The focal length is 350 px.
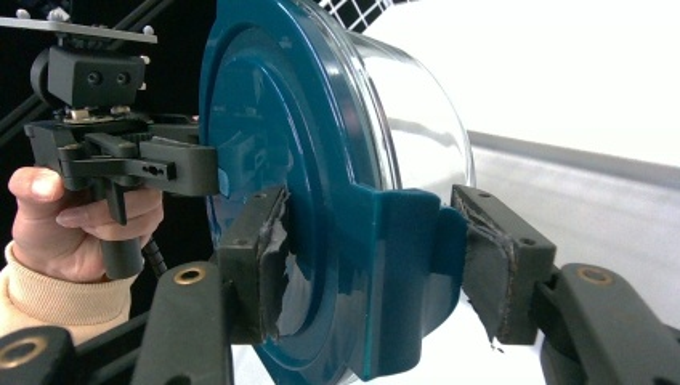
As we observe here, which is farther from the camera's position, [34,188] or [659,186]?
[659,186]

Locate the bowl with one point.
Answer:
[416, 103]

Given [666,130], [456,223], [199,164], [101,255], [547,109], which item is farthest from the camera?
[547,109]

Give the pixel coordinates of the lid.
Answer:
[273,103]

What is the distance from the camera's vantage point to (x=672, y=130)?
1.032 ft

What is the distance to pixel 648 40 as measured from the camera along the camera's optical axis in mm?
379

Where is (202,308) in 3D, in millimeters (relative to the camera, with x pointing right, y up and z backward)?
(-22, -19, -55)

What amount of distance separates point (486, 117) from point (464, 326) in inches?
10.30

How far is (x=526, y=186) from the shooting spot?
367 millimetres

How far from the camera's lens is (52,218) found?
219mm

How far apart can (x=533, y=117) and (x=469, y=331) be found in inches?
10.03

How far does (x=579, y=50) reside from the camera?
1.398ft

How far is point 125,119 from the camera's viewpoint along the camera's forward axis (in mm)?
219

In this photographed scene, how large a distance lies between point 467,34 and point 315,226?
0.623 m

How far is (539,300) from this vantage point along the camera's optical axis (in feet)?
0.217

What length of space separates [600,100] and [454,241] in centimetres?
39.7

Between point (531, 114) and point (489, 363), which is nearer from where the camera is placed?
point (489, 363)

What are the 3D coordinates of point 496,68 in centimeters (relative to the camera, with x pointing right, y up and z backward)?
(22.3, 17.7, -49.4)

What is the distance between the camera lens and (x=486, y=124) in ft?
1.439
